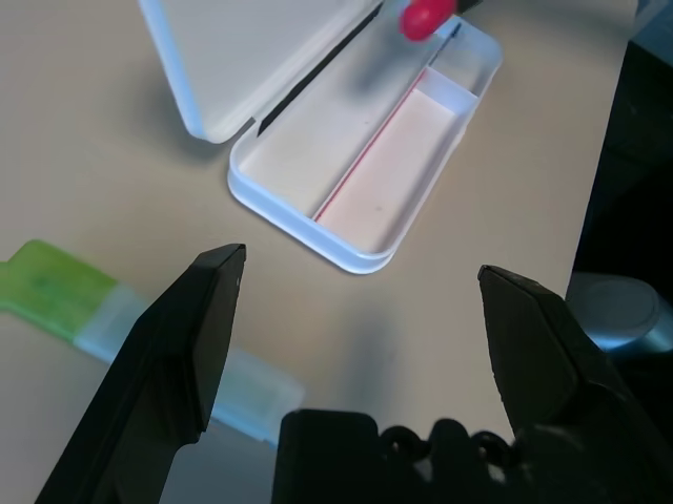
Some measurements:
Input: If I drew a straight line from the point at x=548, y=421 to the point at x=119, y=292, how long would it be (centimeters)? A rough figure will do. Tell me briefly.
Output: Just about 15 centimeters.
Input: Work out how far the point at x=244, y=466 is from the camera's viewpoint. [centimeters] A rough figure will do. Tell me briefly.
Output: Estimated at 14 centimeters.
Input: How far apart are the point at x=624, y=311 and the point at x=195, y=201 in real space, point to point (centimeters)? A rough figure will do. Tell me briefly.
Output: About 38 centimeters apart.
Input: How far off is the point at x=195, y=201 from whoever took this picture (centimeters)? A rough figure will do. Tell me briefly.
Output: 19 centimeters from the camera.
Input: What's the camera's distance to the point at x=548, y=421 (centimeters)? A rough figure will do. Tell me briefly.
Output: 8 centimeters from the camera.
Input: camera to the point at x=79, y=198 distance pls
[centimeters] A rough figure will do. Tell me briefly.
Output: Depth: 17 centimeters.
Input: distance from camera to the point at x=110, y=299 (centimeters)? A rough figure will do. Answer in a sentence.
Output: It's about 16 centimeters away.
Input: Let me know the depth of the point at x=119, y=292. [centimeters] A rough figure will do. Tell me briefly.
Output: Close to 16 centimeters.
